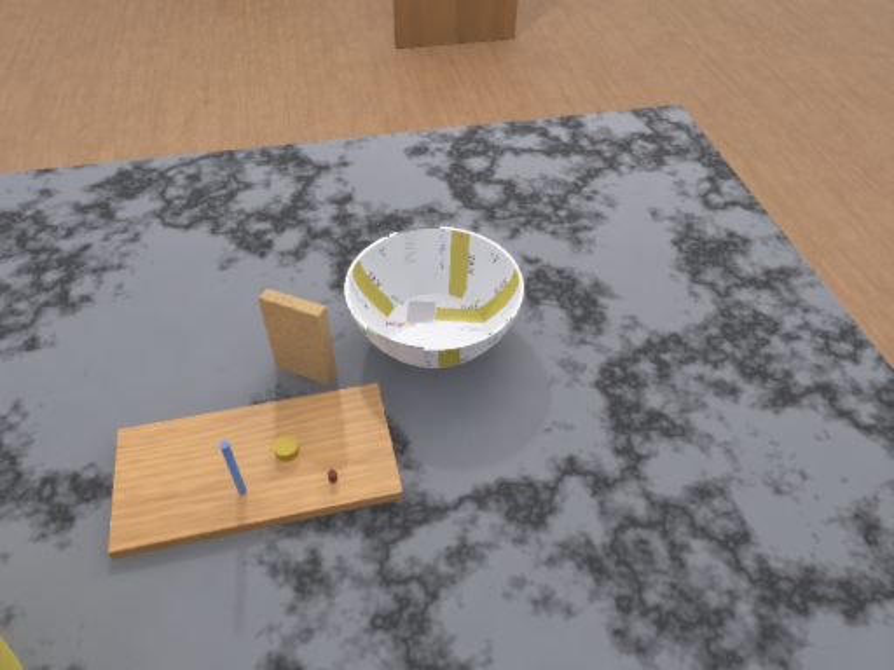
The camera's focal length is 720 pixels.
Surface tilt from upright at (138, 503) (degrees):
90
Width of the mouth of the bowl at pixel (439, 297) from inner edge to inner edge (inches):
5.9
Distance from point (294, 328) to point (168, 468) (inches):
5.7
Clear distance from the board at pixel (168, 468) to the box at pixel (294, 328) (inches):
0.5
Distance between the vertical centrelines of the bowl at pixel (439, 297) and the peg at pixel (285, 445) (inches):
7.2
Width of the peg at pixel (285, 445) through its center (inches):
0.8
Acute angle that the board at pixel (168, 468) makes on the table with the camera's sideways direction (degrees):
14
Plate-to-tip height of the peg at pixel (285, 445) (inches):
0.4
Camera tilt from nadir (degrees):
43
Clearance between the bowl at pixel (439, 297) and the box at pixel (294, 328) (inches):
0.9
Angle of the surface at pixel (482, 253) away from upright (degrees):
17
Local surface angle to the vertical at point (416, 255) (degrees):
26
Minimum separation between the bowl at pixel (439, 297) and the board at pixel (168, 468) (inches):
1.0
